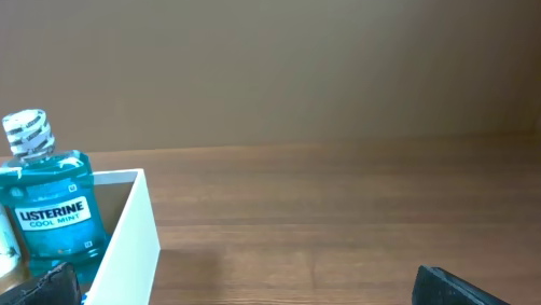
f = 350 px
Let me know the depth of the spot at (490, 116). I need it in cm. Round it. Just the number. 64
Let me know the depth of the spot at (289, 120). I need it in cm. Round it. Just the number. 62
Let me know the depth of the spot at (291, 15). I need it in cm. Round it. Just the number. 55
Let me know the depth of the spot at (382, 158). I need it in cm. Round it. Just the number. 57
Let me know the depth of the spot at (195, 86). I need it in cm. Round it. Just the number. 59
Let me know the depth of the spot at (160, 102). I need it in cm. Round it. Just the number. 60
